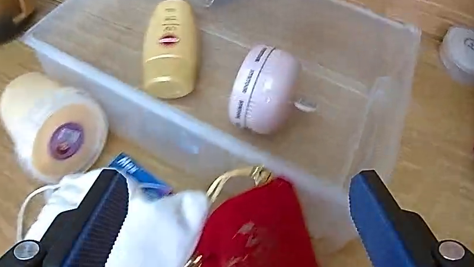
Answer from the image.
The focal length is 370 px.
### To swap the cream roll and the yellow bottle at (170, 58), which way should someone at the camera slide the yellow bottle at (170, 58), right or left?
left

### If the cream roll is pushed straight away from the yellow bottle at (170, 58), which way does the cream roll slide in the image, left or right?
left

